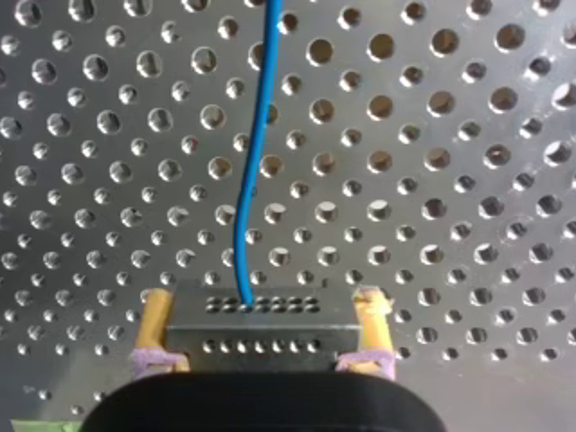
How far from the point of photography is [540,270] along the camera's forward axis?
21.8 centimetres

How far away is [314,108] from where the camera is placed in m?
0.199

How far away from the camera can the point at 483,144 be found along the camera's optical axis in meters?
0.197

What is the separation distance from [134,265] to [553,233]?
0.169m

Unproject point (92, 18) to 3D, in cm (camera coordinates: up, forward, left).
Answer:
(6.8, 18.6, 6.7)

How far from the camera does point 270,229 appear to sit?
8.61 inches

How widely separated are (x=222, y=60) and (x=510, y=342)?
0.545 feet

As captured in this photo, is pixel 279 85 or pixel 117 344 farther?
pixel 117 344

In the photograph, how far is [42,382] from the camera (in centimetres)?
26.8

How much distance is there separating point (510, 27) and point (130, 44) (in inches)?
4.99

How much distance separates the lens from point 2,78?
0.200 m

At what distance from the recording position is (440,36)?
18.6 cm

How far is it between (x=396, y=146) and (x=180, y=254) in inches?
3.92

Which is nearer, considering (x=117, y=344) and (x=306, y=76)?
(x=306, y=76)

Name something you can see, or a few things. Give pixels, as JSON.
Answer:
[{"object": "black connector", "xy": [261, 341]}, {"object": "blue cable", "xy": [256, 135]}]

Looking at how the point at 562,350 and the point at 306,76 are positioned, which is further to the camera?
the point at 562,350

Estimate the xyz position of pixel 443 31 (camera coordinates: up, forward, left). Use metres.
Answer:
(0.061, 0.184, -0.051)

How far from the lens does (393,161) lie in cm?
20.2
